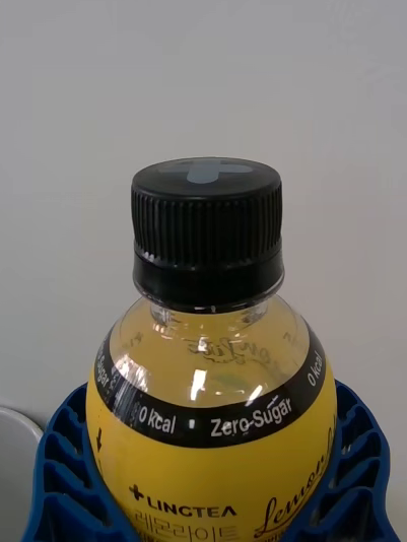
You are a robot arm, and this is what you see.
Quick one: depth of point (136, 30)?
Roughly 18.9 centimetres.
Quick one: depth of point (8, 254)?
Roughly 26.3 centimetres.
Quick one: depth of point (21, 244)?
Roughly 25.6 centimetres.
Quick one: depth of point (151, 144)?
Roughly 20.8 centimetres.
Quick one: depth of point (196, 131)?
Roughly 20.0 centimetres.
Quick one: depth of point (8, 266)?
Roughly 26.7 centimetres.
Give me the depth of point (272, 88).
The depth is 18.4 centimetres.
